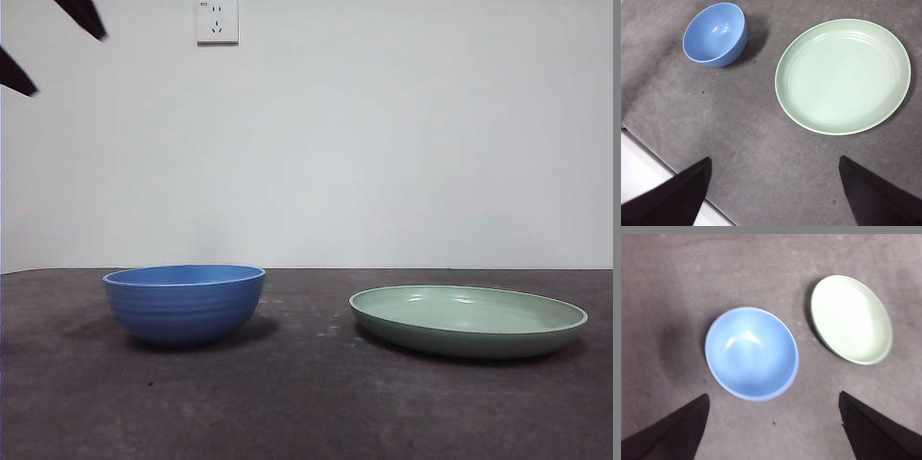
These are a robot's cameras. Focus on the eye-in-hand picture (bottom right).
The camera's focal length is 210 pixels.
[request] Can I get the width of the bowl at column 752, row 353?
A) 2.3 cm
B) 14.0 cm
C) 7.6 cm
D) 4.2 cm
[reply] B) 14.0 cm
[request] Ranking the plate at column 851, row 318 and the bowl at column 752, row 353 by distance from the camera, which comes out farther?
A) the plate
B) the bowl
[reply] A) the plate
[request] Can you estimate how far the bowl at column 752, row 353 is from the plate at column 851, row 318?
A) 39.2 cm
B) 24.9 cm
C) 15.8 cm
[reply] B) 24.9 cm
